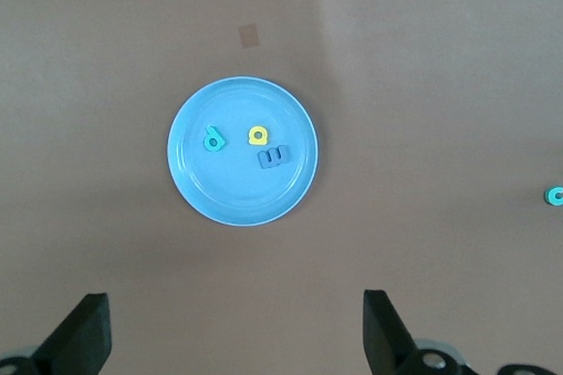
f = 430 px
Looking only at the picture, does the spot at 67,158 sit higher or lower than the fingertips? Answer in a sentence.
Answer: In the picture, the spot at 67,158 appears higher than the fingertips.
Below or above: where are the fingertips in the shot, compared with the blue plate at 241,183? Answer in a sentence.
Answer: The fingertips appear below the blue plate at 241,183 in the shot.
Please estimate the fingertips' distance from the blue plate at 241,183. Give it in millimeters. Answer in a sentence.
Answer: Measured from the fingertips, the blue plate at 241,183 is 423 mm away.
